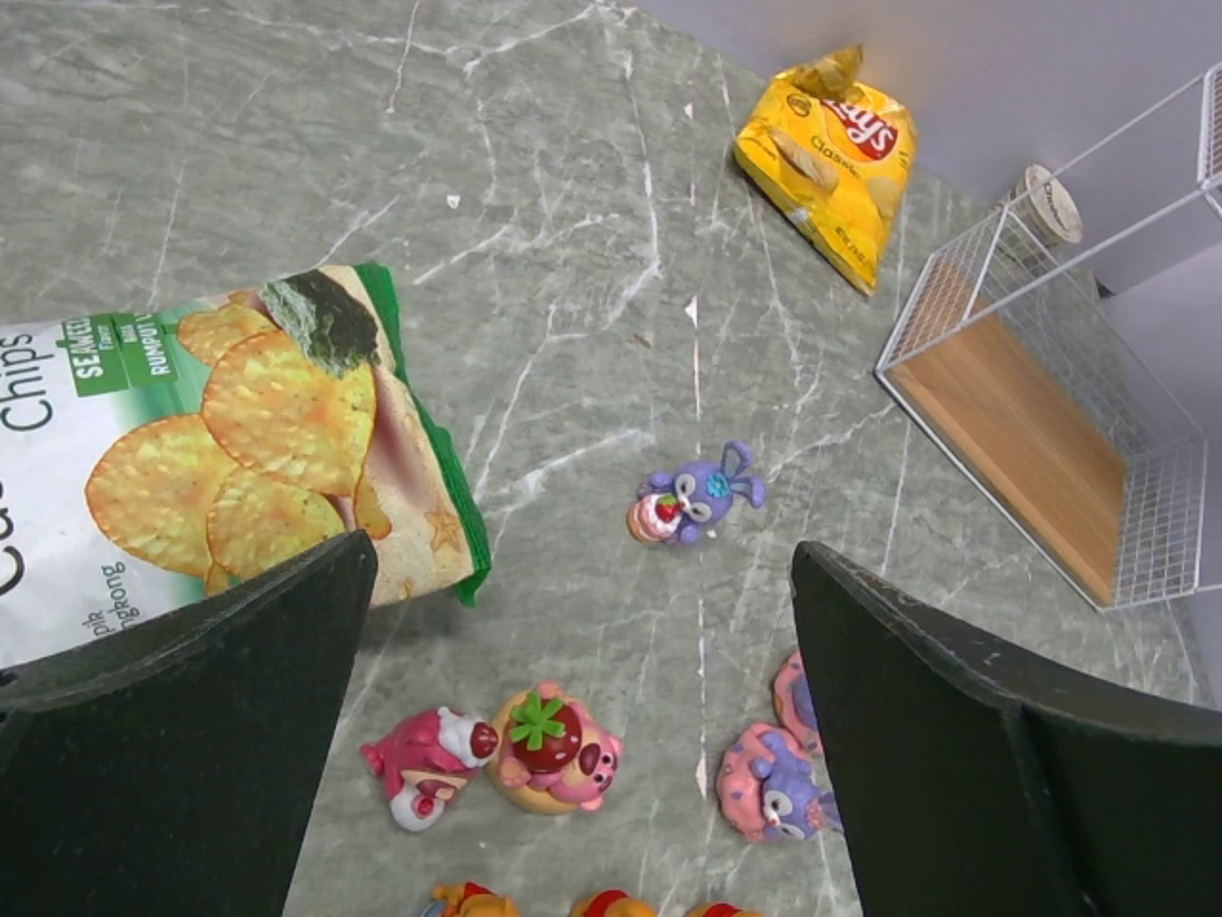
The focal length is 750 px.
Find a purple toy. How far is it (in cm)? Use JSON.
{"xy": [680, 505], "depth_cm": 41.8}
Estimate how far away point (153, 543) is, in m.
0.24
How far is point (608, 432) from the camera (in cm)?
45.2
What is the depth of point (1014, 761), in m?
0.07
